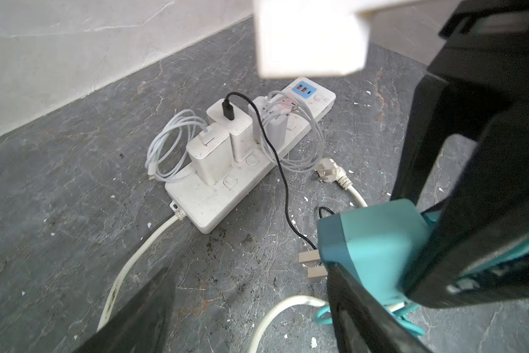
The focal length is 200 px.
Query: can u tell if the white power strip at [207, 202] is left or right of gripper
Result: left
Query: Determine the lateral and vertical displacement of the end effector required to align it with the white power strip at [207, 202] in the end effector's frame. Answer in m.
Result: 0.054 meters to the left, 0.059 meters down
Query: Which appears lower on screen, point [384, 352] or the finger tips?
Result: point [384, 352]
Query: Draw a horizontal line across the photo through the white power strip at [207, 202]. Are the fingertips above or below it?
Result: below
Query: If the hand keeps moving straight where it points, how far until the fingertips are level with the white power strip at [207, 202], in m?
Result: ~0.137 meters
